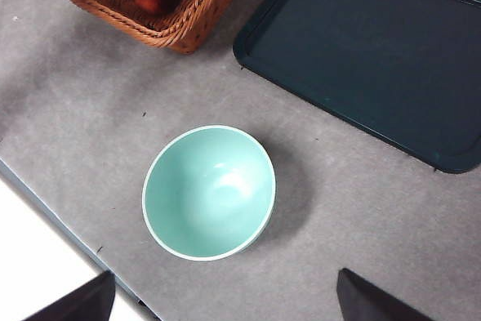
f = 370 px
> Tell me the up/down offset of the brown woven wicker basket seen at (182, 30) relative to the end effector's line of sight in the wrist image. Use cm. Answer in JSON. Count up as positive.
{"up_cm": 9.0}
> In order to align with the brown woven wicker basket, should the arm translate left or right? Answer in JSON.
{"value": "left"}
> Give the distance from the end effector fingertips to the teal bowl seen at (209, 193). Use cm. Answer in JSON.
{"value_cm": 24.5}
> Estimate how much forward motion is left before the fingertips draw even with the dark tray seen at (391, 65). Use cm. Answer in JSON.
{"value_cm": 26.1}
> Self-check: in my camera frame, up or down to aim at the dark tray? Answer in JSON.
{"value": "up"}
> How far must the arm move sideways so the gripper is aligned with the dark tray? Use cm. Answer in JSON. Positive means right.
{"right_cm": 15.4}
